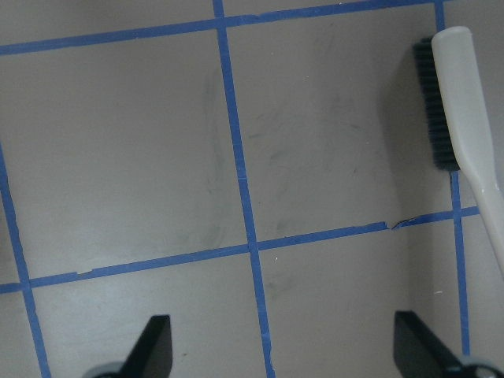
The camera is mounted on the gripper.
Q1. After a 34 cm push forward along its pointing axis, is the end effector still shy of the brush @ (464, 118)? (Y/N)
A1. N.

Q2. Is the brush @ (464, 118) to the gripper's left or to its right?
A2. Right.

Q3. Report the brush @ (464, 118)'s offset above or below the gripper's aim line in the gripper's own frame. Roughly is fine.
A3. 11 cm up.

